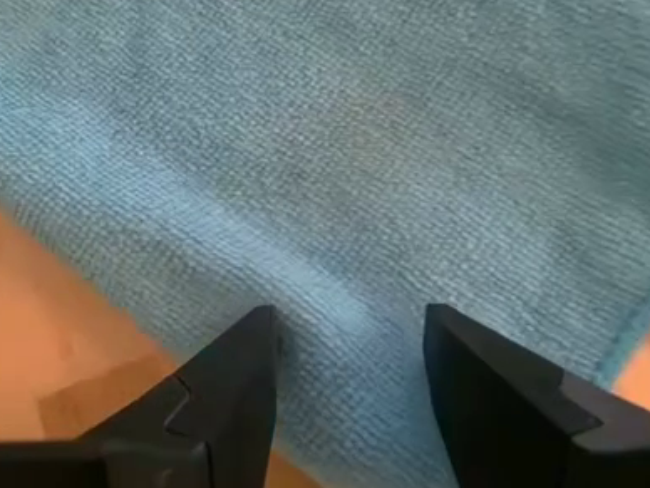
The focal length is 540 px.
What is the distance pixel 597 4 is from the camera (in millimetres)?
130

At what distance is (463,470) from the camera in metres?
0.089

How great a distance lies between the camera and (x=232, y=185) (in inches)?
4.93

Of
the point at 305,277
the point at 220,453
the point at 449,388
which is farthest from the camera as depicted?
the point at 305,277

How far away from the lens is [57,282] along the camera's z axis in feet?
0.412

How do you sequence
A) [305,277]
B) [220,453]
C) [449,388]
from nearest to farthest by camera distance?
[220,453] < [449,388] < [305,277]

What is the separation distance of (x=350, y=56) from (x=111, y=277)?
7.7 centimetres

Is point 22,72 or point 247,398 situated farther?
point 22,72

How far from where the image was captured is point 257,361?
7.9cm

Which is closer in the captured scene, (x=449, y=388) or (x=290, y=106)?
(x=449, y=388)

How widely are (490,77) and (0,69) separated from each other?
0.400 feet

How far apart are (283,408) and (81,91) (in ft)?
0.298

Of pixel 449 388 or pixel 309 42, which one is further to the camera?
pixel 309 42

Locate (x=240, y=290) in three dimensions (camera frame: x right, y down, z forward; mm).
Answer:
(-18, 10, 114)

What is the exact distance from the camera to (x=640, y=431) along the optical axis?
0.203 feet

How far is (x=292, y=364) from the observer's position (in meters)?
0.110

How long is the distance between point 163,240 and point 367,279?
4.5 cm

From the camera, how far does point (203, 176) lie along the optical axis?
0.412 feet

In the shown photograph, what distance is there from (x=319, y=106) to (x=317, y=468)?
0.080m

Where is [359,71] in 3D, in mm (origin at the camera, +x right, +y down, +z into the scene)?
(8, -42, 132)

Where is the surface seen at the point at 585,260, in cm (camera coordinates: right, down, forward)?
(5.6, 0.4, 11.9)

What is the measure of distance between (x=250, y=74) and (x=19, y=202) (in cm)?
6.2

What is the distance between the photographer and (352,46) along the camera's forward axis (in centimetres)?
13.4
